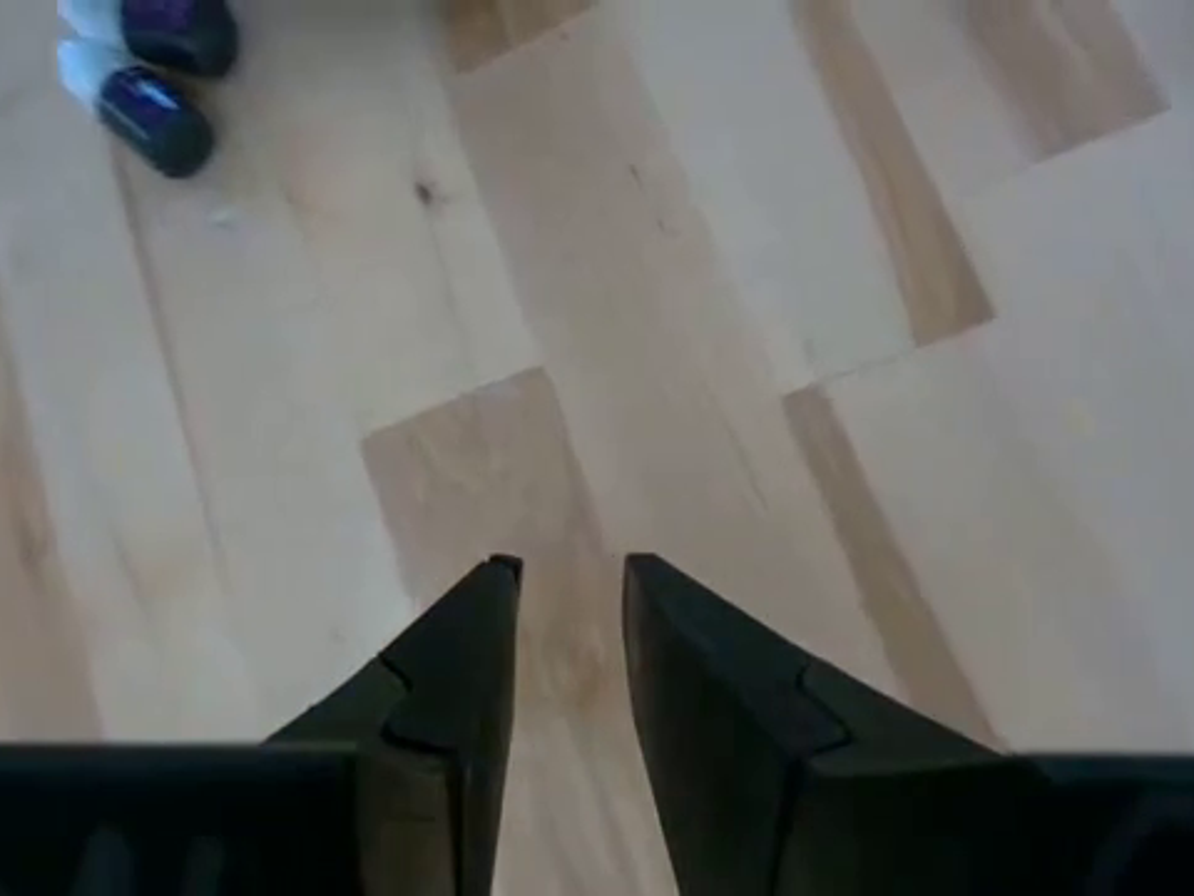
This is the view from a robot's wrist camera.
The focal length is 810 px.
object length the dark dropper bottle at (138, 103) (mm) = 49
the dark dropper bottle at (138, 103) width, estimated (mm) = 18
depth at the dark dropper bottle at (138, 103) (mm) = 194
